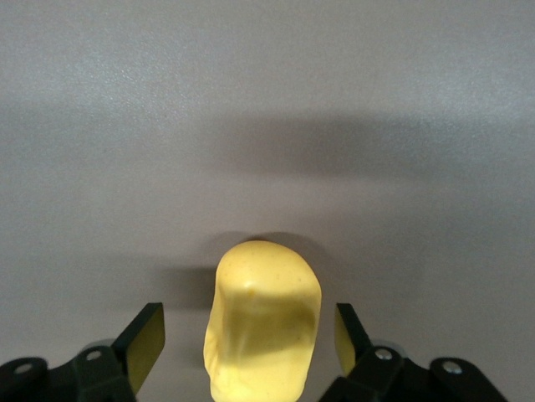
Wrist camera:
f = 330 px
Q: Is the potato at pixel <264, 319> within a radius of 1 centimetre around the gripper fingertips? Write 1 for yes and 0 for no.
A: 0
